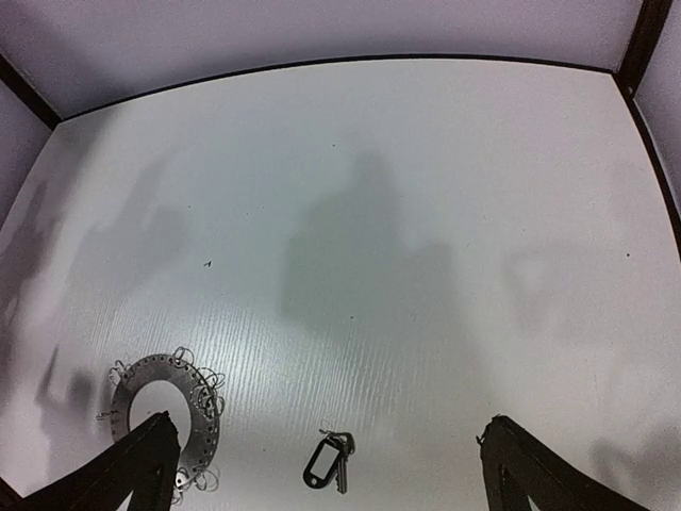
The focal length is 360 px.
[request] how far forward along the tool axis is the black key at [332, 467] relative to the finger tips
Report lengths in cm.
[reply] 10.1 centimeters
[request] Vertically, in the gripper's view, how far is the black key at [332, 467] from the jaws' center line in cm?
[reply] down by 18.1 centimeters
